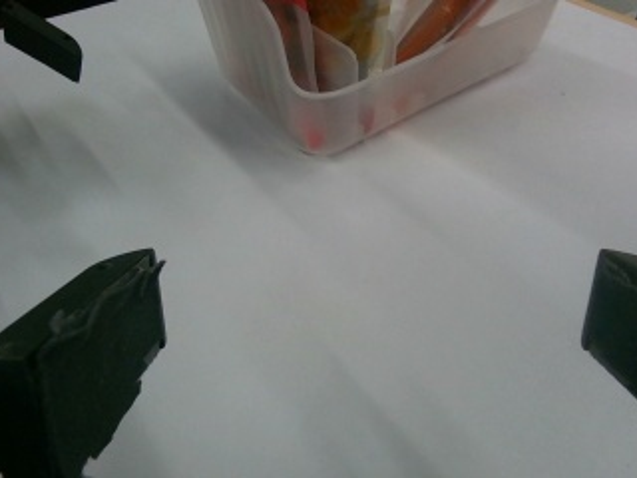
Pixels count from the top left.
(1) what depth is the surface at column 596, row 78 at
Measure in cm.
Solution: 30.7 cm
(2) The surface at column 58, row 236 is how far from the surface at column 596, row 78? Measure in cm.
Solution: 36.8 cm
(3) Looking at this photo, what's the depth of the surface at column 357, row 126? Measure in cm.
Solution: 25.1 cm
(4) How far away from the viewer does the surface at column 58, row 236 sit? Measure in cm.
Solution: 23.6 cm
(5) What distance is there between the surface at column 600, row 96 and the surface at column 450, row 222? Measure in cm.
Solution: 16.8 cm
